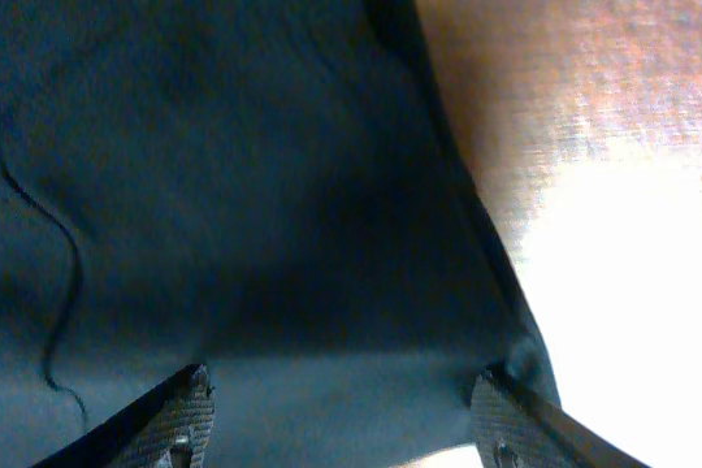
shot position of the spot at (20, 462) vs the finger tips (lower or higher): Lower
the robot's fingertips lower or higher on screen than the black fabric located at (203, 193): Lower
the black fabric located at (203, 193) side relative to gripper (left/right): Left
